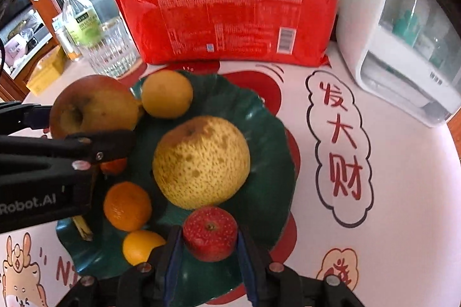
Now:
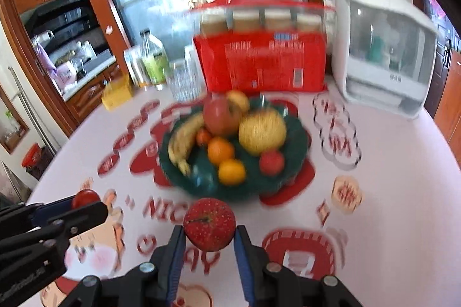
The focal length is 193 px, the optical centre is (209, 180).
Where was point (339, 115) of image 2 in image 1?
[346, 113]
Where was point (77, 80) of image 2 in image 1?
[27, 52]
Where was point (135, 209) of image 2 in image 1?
[48, 270]
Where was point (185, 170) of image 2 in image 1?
[83, 232]
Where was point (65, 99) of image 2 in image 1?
[13, 76]
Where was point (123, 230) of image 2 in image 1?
[44, 292]
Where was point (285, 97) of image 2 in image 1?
[261, 70]
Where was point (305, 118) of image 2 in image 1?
[293, 116]
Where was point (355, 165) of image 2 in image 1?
[364, 217]
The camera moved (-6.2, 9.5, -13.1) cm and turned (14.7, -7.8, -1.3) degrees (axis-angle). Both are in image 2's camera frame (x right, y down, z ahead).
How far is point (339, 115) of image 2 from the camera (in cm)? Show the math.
Same point in image 1: (346, 113)
Lens distortion: too large to triangulate
Estimated depth ≈ 30.4 cm
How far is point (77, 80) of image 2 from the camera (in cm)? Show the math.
Same point in image 1: (27, 52)
Lens distortion: too large to triangulate
Estimated depth ≈ 106.3 cm
